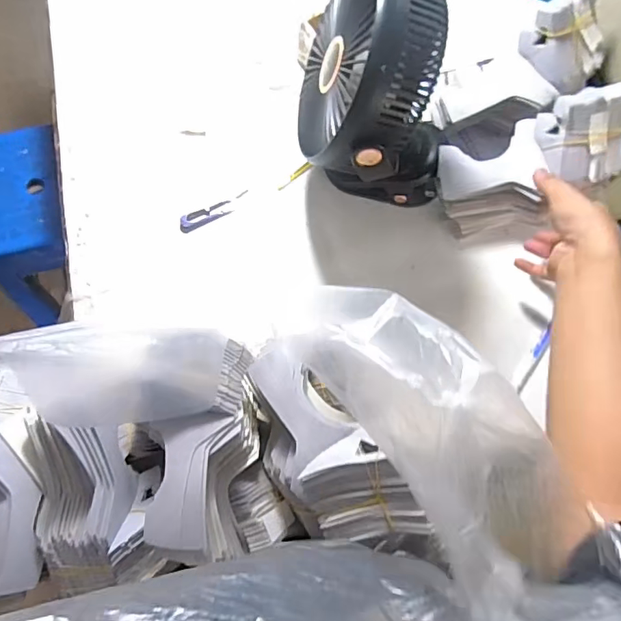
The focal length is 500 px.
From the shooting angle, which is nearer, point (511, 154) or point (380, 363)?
point (380, 363)

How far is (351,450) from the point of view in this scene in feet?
1.378

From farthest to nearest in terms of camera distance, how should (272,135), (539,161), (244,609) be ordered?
(272,135) > (539,161) > (244,609)

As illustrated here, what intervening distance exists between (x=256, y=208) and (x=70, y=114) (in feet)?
0.970

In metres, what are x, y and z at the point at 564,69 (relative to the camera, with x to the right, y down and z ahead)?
(0.313, -0.301, 0.677)

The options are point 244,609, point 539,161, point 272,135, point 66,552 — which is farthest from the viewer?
point 272,135

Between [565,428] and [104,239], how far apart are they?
1.851ft

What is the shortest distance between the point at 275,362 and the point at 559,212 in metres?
0.321

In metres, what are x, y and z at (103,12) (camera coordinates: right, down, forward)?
(-0.322, -0.460, 0.751)

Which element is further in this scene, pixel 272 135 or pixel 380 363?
pixel 272 135

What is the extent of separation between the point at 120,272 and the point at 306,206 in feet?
0.875

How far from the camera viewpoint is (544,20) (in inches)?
25.44

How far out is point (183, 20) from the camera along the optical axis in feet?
2.581

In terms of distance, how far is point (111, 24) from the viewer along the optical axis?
747 mm

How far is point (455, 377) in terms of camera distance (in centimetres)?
29.5

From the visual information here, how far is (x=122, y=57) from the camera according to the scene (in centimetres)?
73.4

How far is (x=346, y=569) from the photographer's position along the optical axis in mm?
330

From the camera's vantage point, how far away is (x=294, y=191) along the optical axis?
2.278ft

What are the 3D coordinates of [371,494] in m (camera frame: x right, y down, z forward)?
(0.048, 0.152, 0.412)

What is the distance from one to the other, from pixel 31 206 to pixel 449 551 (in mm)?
934

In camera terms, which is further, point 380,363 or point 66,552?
point 66,552

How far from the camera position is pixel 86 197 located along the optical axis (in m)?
0.649

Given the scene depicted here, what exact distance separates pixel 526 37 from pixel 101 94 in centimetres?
57.5
